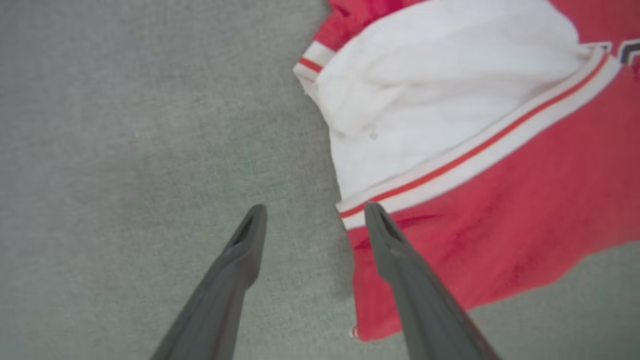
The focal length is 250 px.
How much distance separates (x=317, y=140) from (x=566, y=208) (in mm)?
167

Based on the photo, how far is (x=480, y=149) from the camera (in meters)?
0.156

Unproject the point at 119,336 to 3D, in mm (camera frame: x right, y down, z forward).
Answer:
(-162, 134, 190)

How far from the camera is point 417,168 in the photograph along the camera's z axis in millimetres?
157

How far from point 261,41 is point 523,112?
0.177 meters

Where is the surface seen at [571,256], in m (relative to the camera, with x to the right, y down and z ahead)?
(0.164, 0.056, 0.153)

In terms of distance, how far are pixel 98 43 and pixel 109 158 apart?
93 mm

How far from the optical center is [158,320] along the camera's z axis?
0.603 ft

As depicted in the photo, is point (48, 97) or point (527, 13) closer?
point (527, 13)

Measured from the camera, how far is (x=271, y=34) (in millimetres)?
169

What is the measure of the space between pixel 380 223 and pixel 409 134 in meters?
0.085

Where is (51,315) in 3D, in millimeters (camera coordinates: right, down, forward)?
(-237, 127, 201)

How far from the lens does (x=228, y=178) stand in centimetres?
17.2

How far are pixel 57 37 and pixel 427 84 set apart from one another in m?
0.294

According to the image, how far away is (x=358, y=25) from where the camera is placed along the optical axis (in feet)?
0.522

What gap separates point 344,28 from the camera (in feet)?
0.527

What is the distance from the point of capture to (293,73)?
166mm

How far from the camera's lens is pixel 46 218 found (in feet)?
0.651

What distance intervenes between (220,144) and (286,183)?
0.054 meters
